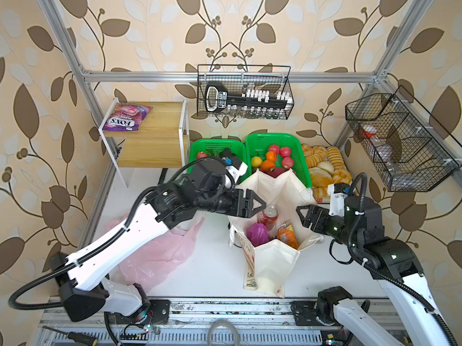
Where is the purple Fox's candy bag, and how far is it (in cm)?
(126, 116), 85.1 cm
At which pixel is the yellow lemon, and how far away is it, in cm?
(256, 161), 112.5 cm
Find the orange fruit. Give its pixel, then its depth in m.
(271, 155), 1.138 m
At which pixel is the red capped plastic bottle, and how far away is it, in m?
(369, 131), 0.818 m
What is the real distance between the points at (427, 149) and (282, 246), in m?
0.538
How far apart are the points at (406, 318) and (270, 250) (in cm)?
30.2
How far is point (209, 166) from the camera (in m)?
0.459
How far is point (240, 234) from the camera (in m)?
0.659
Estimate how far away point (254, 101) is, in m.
0.846
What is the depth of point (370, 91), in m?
0.955
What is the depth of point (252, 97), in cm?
83.9
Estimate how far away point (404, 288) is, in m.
0.408
